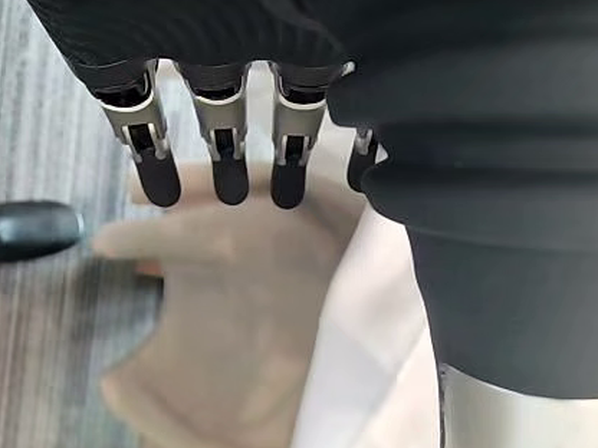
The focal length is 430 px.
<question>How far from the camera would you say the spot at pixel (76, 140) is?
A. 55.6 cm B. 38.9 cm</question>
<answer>A.</answer>
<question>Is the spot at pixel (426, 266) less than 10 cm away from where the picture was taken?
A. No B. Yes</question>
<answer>B.</answer>
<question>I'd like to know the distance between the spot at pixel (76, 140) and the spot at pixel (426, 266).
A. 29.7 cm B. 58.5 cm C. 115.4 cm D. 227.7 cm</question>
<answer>B.</answer>
